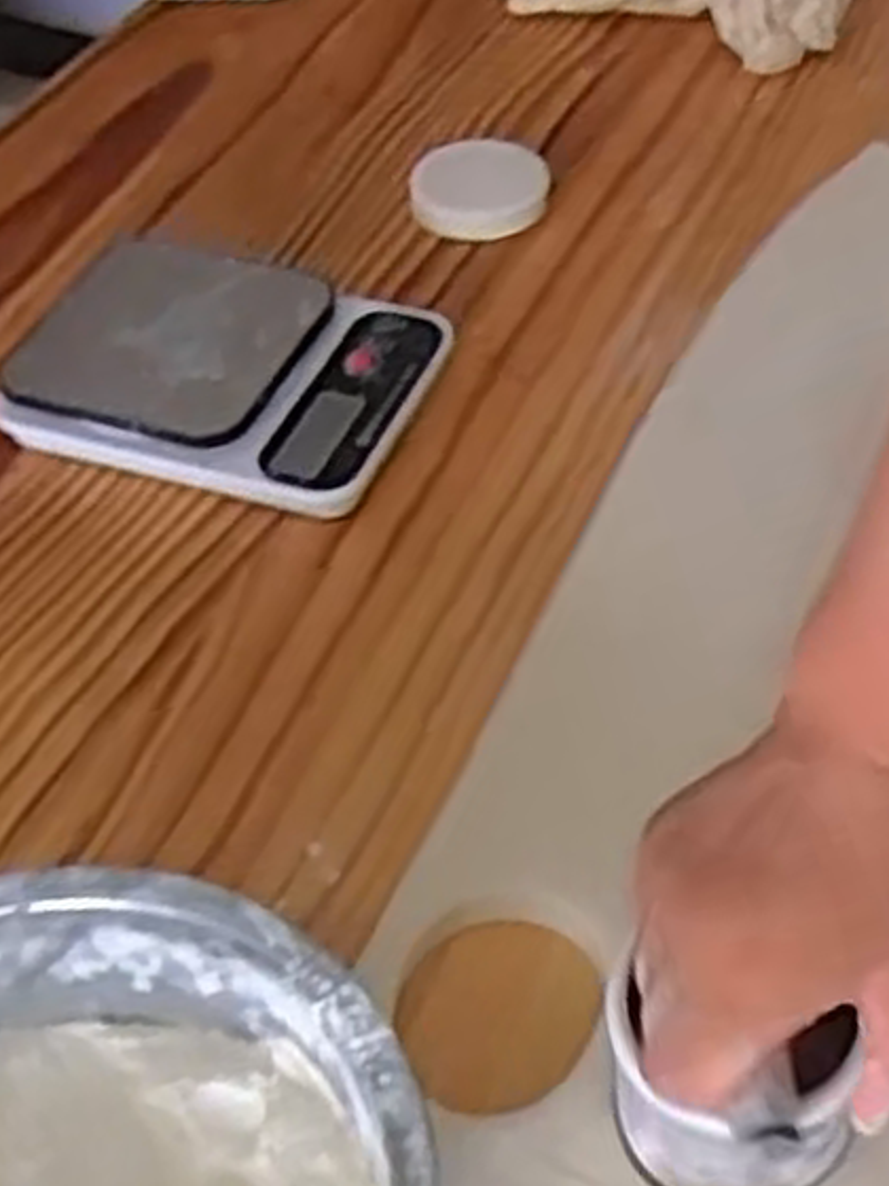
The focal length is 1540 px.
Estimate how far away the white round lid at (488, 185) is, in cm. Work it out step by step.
Opposite edges: (407, 188), (550, 188)
True span ≈ 7.6 cm
Span in the image = 550 − 407 = 143 px
Depth = focal length × true span / span in the image = 1540 × 7.6 / 143 = 81.8 cm
